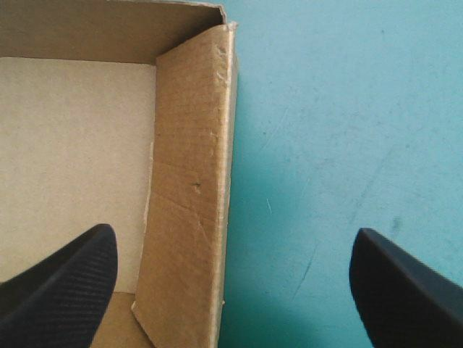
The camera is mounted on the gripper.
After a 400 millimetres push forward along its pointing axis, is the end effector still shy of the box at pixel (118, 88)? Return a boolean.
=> false
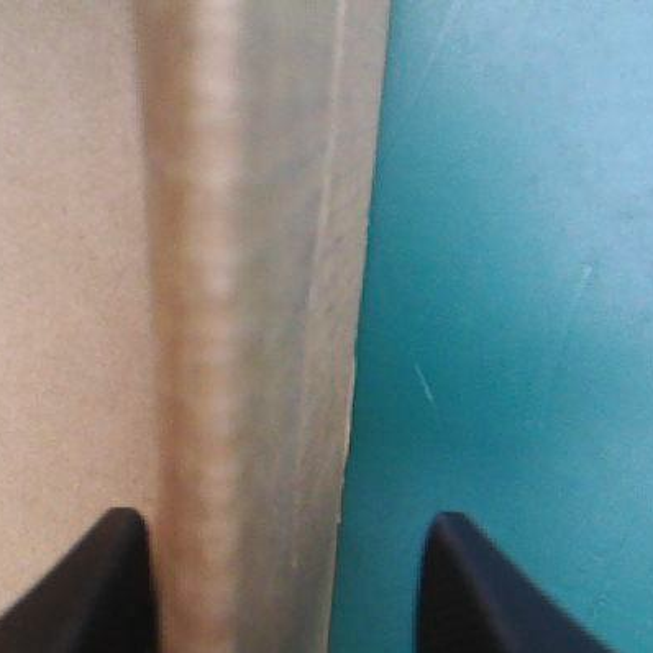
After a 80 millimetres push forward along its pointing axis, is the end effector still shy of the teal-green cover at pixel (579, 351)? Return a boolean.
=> false
